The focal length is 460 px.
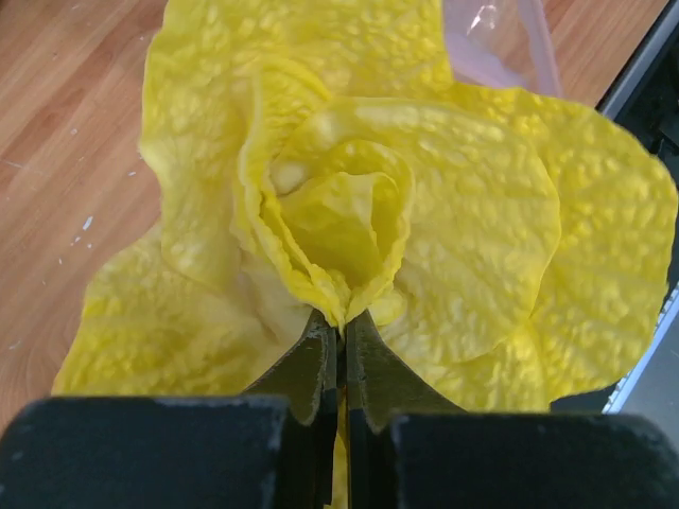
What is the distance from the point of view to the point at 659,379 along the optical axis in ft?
1.040

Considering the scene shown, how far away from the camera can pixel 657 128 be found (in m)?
0.319

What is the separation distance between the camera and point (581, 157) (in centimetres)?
12.0

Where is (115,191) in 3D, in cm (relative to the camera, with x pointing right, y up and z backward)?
(-13.2, 3.7, -27.1)

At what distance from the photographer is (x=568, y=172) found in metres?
0.121

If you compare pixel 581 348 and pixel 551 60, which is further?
pixel 551 60

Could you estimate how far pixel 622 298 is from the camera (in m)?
0.120

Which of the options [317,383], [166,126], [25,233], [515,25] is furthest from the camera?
[515,25]

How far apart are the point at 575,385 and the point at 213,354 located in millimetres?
102

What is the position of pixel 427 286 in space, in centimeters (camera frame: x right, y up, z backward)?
(2.5, -0.9, -12.9)

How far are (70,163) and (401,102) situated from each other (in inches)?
8.95

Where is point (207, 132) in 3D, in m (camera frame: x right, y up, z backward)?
(-0.034, 0.031, -0.118)

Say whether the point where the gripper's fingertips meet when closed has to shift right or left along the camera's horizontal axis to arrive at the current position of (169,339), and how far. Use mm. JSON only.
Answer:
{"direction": "left", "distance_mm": 48}

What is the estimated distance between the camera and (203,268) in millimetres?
125

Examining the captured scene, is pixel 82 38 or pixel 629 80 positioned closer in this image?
pixel 82 38

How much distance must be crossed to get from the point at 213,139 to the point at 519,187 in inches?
3.14

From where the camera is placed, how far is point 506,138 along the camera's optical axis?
0.116m

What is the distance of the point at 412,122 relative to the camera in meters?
0.122

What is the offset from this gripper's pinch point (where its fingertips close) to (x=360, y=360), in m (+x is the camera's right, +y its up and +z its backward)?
(0.003, -0.003, 0.055)

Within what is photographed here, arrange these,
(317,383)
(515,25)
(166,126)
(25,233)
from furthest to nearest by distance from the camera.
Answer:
1. (515,25)
2. (25,233)
3. (166,126)
4. (317,383)

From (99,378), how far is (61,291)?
17.4 centimetres

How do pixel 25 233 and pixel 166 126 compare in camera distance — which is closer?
pixel 166 126

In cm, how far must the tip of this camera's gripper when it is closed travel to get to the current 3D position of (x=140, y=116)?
20.2

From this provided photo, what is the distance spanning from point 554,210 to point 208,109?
9.2 cm

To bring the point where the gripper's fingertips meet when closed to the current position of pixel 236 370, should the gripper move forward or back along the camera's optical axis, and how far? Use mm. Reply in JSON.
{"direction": "back", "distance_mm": 22}

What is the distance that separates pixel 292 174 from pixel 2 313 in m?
0.224

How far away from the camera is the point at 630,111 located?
0.320 m
